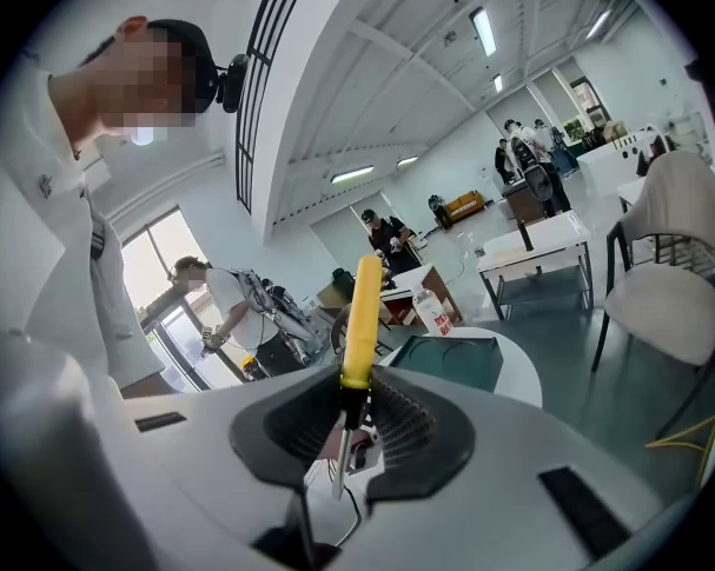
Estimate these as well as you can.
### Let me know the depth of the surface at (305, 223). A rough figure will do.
14ft

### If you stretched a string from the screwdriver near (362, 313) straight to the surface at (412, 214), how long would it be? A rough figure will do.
19ft

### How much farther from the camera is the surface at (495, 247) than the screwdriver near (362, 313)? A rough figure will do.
3ft

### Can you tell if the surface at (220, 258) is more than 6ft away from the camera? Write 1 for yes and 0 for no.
1

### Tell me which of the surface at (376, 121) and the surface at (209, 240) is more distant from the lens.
the surface at (209, 240)

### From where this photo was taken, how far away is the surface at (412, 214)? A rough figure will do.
17ft

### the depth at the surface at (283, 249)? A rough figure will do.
13ft

